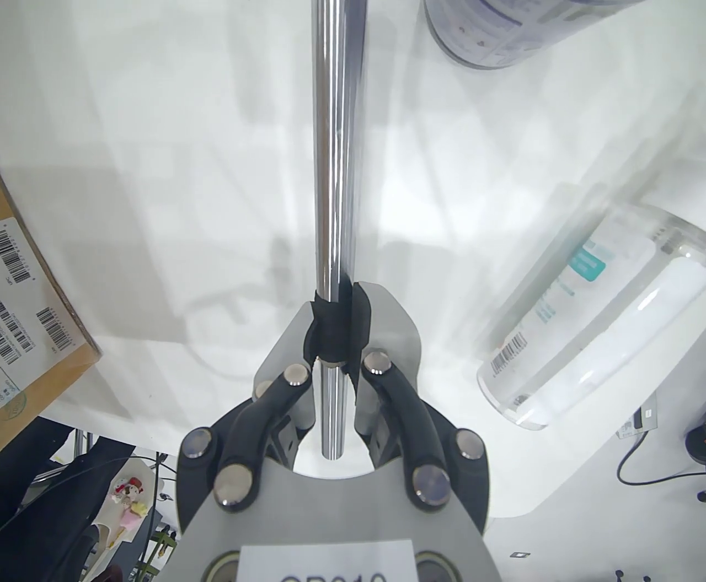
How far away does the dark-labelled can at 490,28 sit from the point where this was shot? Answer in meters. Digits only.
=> 0.058
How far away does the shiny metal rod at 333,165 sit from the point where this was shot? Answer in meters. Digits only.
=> 0.087
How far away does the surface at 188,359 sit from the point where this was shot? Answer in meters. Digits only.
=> 0.204
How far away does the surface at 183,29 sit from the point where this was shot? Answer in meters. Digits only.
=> 0.095
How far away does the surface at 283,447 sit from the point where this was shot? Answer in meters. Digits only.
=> 0.075
